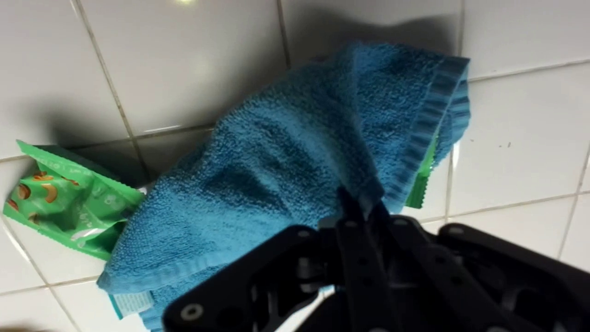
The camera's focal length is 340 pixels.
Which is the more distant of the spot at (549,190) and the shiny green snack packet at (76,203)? the spot at (549,190)
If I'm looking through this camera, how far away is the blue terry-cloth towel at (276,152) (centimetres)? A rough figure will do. 18 centimetres
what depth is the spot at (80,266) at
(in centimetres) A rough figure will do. 27 centimetres
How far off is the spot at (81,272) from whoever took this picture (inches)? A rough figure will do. 11 inches
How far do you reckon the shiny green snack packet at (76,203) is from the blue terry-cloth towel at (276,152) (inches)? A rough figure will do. 6 inches
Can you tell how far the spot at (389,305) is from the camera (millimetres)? 78 millimetres
